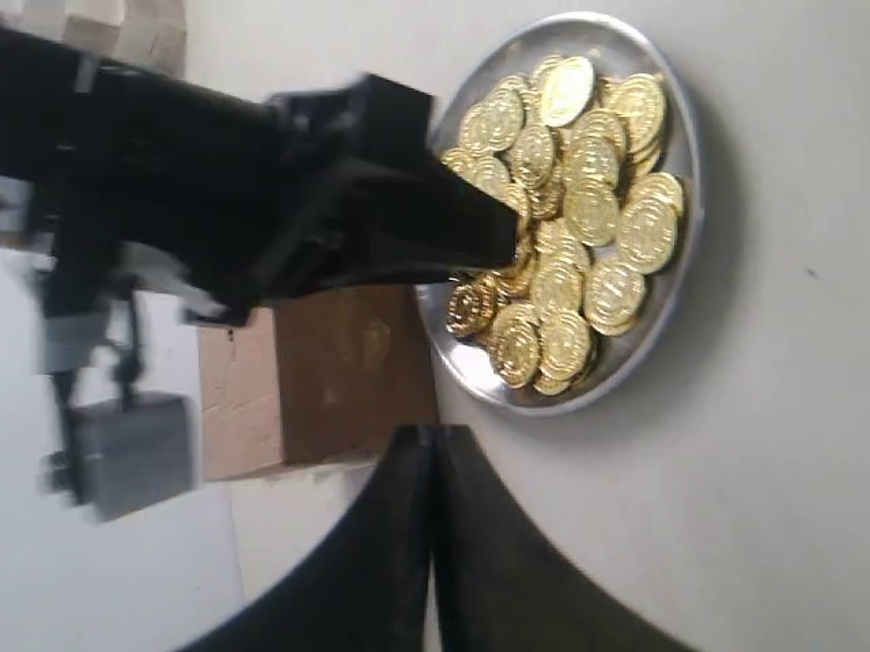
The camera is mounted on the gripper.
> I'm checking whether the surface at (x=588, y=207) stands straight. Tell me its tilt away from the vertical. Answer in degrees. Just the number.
78
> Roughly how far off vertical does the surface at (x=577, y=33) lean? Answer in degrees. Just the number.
51
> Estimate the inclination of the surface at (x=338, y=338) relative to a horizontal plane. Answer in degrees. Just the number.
90
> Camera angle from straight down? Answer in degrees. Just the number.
53
